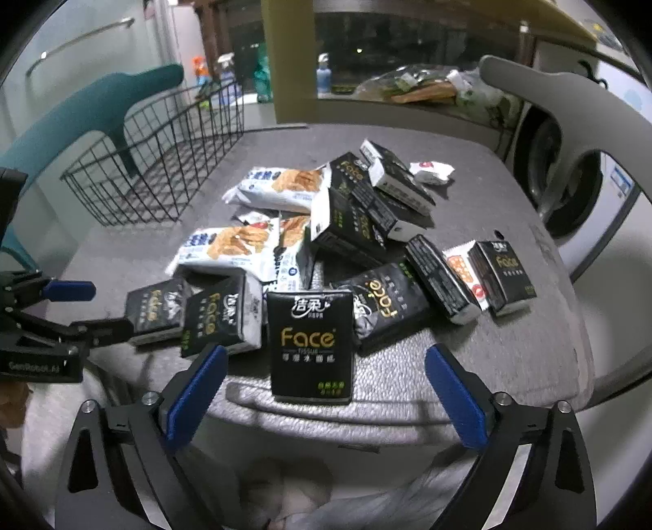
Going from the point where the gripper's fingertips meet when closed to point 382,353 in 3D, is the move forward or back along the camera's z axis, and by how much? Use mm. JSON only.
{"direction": "forward", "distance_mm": 24}

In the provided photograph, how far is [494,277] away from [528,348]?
0.219 feet

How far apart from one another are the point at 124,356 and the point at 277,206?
190 mm

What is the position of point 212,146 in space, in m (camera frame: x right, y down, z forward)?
(-0.193, -0.215, 0.361)

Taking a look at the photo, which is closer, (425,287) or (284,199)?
(425,287)

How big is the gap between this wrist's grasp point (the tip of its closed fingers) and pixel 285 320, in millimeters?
25

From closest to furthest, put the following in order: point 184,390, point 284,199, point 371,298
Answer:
point 184,390
point 371,298
point 284,199

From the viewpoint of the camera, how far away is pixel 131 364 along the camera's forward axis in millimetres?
148

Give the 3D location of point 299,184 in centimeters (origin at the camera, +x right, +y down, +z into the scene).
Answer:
(-2.2, -7.3, 20.1)

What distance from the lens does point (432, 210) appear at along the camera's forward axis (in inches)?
9.21

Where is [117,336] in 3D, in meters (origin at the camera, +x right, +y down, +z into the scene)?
(-0.144, 0.045, 0.124)

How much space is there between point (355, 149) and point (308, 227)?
7.80 inches

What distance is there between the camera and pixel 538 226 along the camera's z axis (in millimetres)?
221

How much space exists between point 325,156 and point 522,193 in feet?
0.933

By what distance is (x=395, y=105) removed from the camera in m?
0.705

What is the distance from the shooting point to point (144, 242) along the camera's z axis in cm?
23.1

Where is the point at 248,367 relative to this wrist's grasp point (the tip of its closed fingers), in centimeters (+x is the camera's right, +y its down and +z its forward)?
(-5.2, 2.6, 2.2)

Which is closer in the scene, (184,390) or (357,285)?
(184,390)

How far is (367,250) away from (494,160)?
1.079 feet

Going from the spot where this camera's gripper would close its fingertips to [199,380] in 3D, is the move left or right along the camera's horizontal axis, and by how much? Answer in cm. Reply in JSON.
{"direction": "left", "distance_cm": 4.7}

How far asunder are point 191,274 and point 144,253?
0.085m

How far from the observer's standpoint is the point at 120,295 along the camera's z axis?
0.188 meters

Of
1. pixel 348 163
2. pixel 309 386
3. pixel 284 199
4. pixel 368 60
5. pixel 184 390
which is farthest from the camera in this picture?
pixel 368 60

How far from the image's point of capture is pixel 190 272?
20.0cm

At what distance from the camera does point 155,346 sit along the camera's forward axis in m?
0.159

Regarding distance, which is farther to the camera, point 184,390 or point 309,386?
point 309,386

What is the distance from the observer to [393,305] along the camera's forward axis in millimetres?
155
